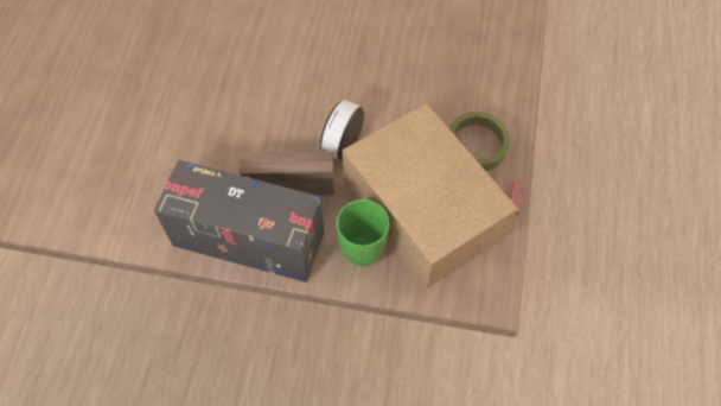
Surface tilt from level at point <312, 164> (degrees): 0
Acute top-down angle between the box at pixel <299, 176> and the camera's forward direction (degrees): 88
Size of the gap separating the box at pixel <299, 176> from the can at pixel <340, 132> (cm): 1.1
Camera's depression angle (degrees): 62
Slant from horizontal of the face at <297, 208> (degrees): 0
